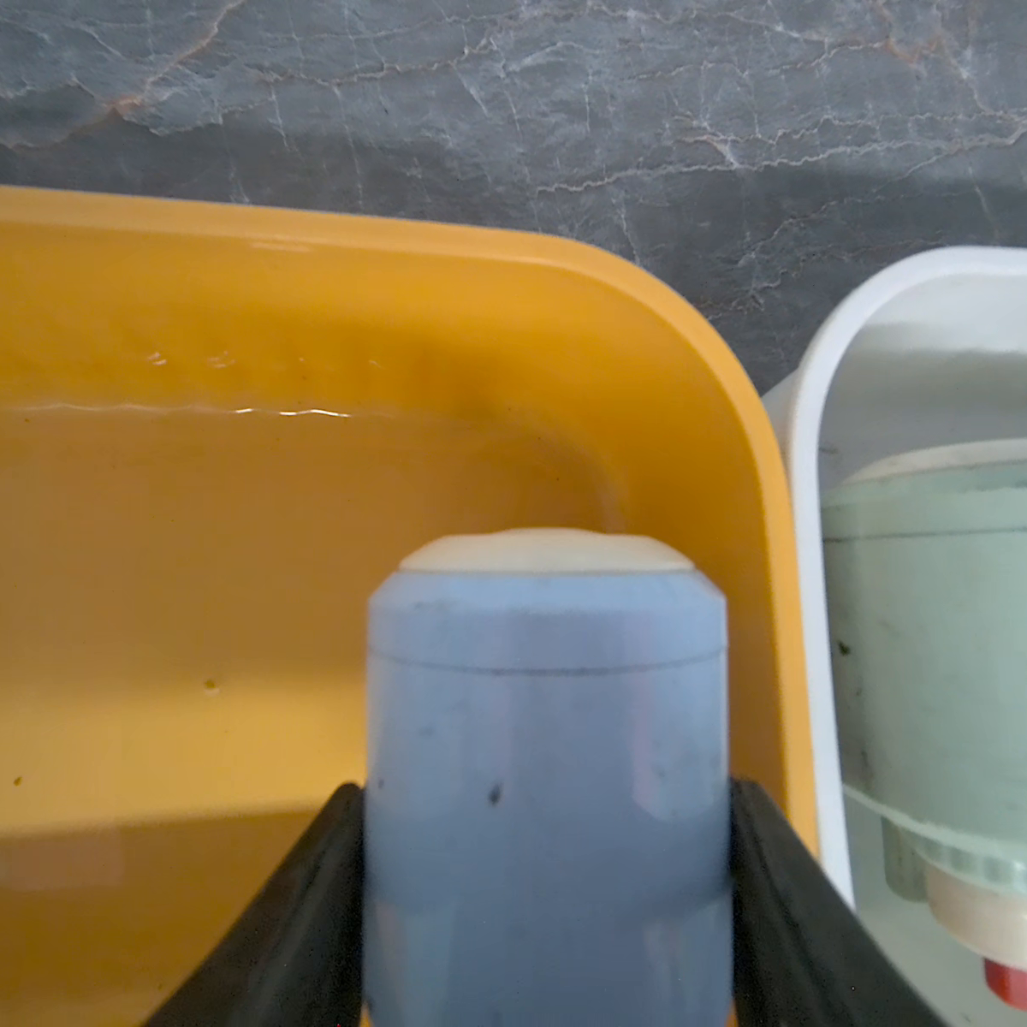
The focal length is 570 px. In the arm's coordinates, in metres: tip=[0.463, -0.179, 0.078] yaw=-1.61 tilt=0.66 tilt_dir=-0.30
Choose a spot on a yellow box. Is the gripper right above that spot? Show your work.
Yellow box: pixel (96, 436)
Going straight down, the gripper lands at: (540, 822)
Offset right in the image: about -0.103 m
Offset up in the image: about 0.072 m
Image right, in the arm's axes = (cos(yaw), sin(yaw)) = (cos(-1.61), sin(-1.61)) = (-0.039, -0.999)
Image up, in the arm's axes = (-sin(yaw), cos(yaw)) = (0.999, -0.039)
Move = offset right * image right + offset up * image up = -0.103 * (-0.039, -0.999) + 0.072 * (0.999, -0.039) = (0.076, 0.100) m
Target = tip + move = (0.463, -0.179) + (0.076, 0.100) = (0.539, -0.079) m
Length of the move = sqrt(0.076^2 + 0.100^2) = 0.126 m
Lined up (within 0.02 m)? 0.126 >= 0.02, so no
